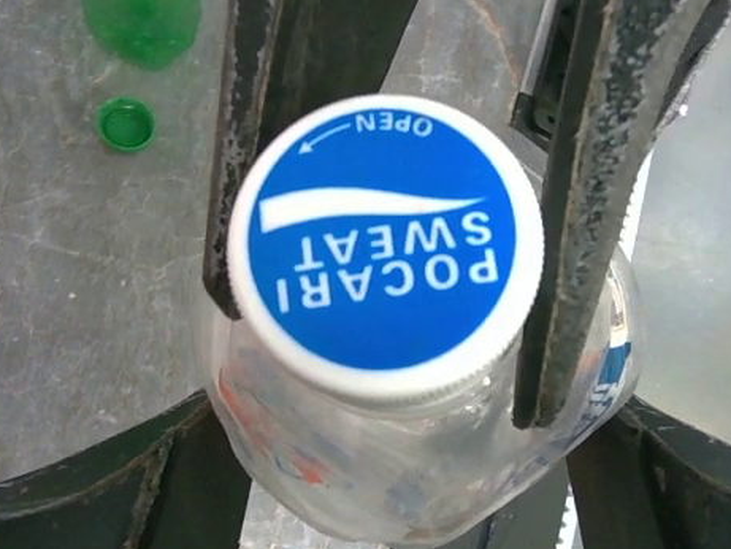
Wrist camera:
Operator: If a gripper meant to grasp the leftmost of the green cap located at column 126, row 124 or the blue-and-white cap located at column 386, row 248 in the image slipped onto the other one, which did it end up grasping?
A. the blue-and-white cap B. the green cap
Robot: A
Operator: If the green cap located at column 126, row 124 were moved halfway toward the blue-and-white cap located at column 386, row 248, would it then be right of the blue-and-white cap located at column 386, row 248 in the camera's view?
A. no B. yes
Robot: A
Operator: Cropping in from just one edge, from which edge, bottom or top, would the green cap located at column 126, row 124 survive longer than the blue-and-white cap located at column 386, row 248?
A. bottom B. top
Robot: A
Operator: With a depth crop keeping only points farther than some threshold, which of the blue-and-white cap located at column 386, row 248 or the green cap located at column 126, row 124 could be kept while the other is removed?
A. the blue-and-white cap B. the green cap
Robot: B
